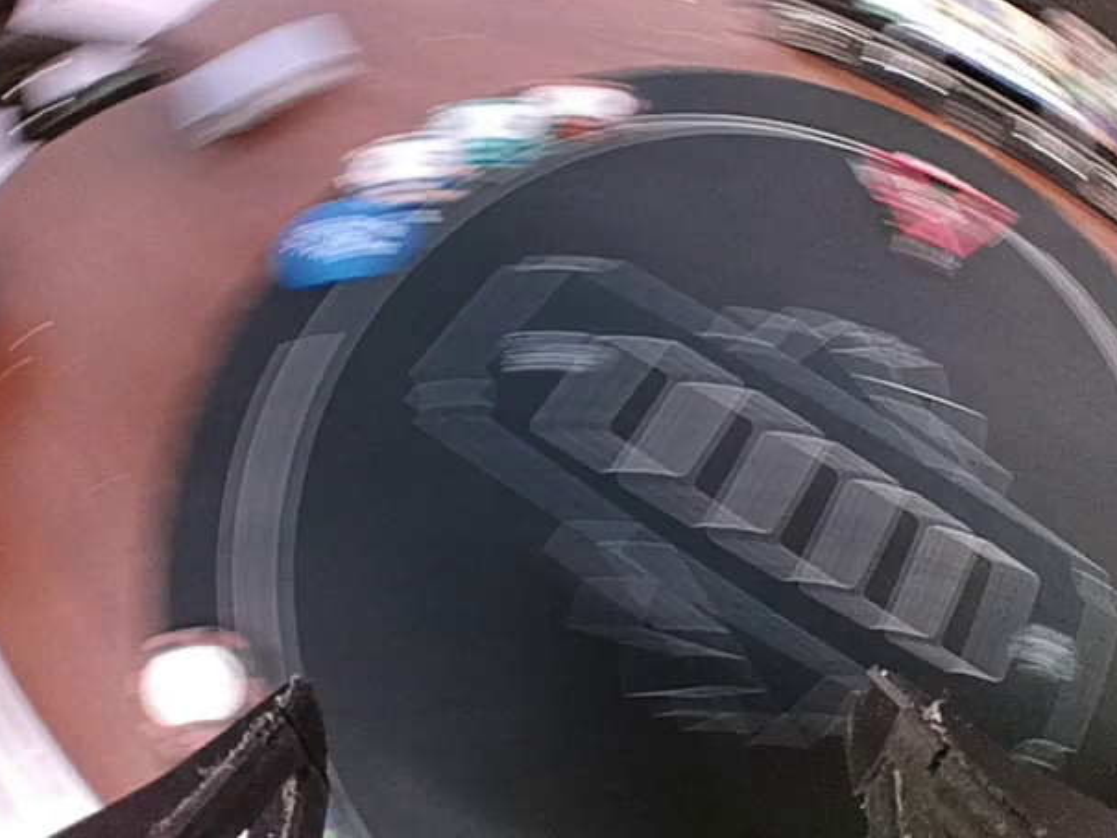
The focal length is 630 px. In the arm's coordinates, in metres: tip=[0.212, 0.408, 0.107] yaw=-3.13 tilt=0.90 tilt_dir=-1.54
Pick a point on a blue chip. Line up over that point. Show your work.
Blue chip: at (349, 239)
Where the gripper would land: (601, 713)
Offset right in the picture ≈ -0.105 m
Offset up in the picture ≈ 0.183 m
Picture right, in the arm's axes = (cos(yaw), sin(yaw)) = (cos(-3.13), sin(-3.13)) = (-1.000, -0.012)
Picture up, in the arm's axes = (-sin(yaw), cos(yaw)) = (0.012, -1.000)
Move = offset right · picture right + offset up · picture up = -0.105 · (-1.000, -0.012) + 0.183 · (0.012, -1.000) = (0.107, -0.182) m
Target = tip + move = (0.212, 0.408) + (0.107, -0.182) = (0.319, 0.226) m
Distance to move = √(0.107² + (-0.182)²) = 0.211 m
Lined up already (within 0.02 m)? 0.211 ≥ 0.02, so no
